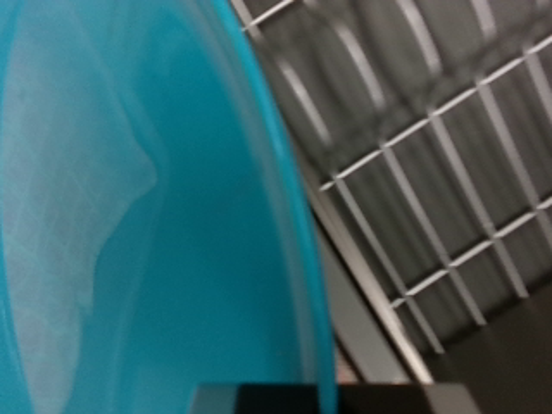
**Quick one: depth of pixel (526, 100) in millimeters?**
About 311 mm.

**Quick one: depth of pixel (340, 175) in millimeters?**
About 301 mm.

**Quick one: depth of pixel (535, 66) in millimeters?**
About 307 mm.

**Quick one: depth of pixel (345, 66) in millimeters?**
About 293 mm.

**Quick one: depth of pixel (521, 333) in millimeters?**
About 301 mm.

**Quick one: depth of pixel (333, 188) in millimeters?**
About 301 mm.

